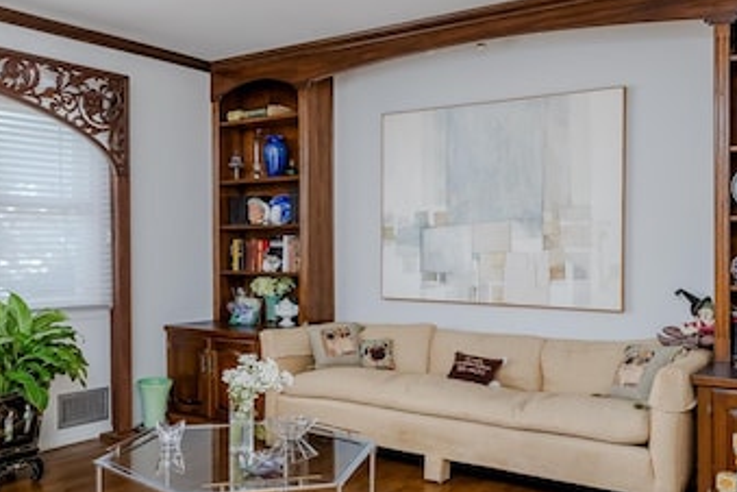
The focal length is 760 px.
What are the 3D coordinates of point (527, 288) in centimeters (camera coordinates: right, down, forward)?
(97, 26, 471)

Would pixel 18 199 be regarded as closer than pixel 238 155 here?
Yes

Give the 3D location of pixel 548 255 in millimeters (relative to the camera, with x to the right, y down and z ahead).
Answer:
(1080, 62, 4647)

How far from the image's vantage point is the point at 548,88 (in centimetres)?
467

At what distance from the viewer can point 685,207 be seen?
167 inches

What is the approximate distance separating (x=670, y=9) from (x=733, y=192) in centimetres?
96

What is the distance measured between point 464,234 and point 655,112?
133 centimetres

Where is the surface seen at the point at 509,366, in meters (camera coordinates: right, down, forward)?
(0.84, 0.72, 4.58)

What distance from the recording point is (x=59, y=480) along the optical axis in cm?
405

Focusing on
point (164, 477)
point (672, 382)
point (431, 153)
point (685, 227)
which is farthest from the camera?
point (431, 153)

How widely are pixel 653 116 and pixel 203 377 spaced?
326cm

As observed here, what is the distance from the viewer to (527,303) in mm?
4716

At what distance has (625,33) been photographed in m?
4.42

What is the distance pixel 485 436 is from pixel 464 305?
1.19m

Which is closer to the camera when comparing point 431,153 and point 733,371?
point 733,371

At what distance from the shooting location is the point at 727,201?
147 inches

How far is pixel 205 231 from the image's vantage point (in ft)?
18.8

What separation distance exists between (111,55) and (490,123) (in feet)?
8.21

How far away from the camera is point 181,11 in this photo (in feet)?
14.5

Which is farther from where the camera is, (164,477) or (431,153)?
(431,153)

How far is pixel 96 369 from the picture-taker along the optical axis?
4.89 m

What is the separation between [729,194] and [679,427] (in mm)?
1141

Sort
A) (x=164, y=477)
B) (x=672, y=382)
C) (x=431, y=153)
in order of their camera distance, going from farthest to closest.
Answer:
1. (x=431, y=153)
2. (x=672, y=382)
3. (x=164, y=477)
